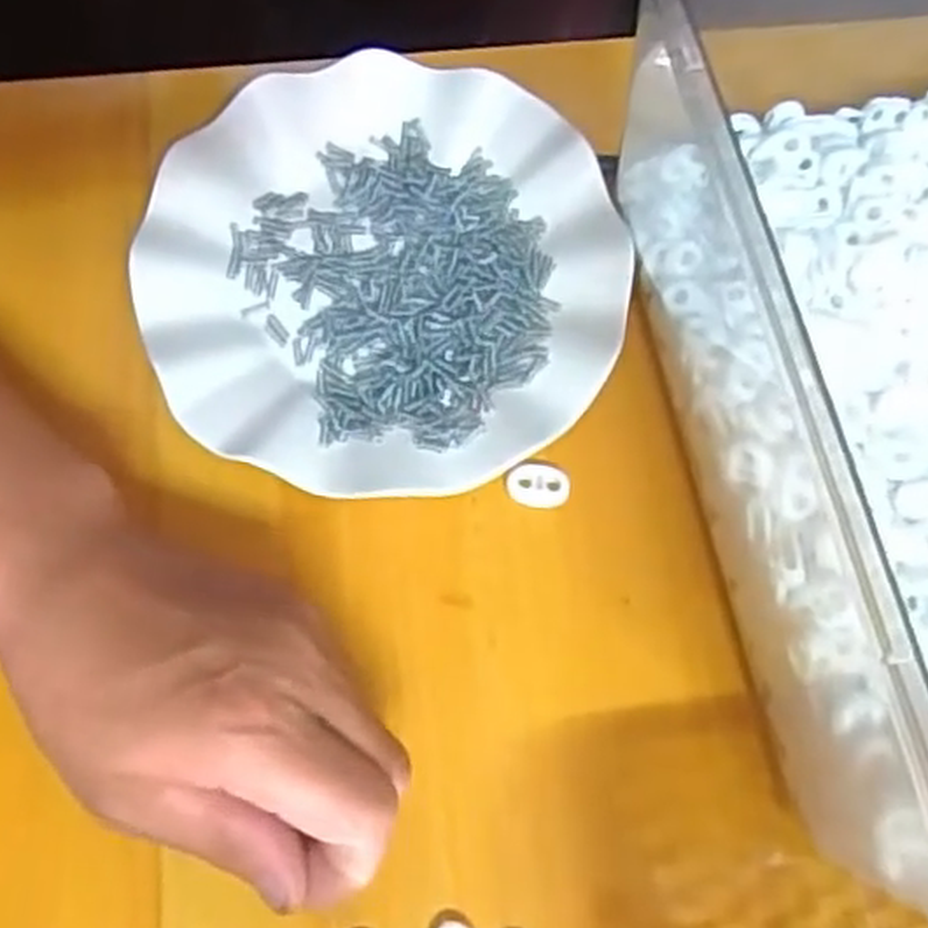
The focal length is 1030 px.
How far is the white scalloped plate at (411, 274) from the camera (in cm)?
39.8
